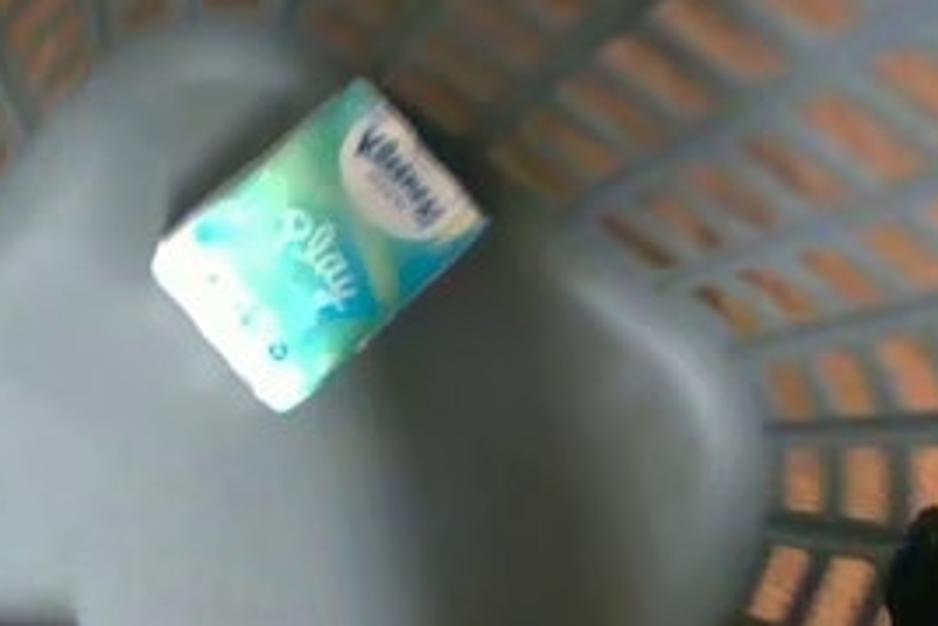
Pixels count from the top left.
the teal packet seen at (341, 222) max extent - 7.6 centimetres
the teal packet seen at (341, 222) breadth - 5.1 centimetres
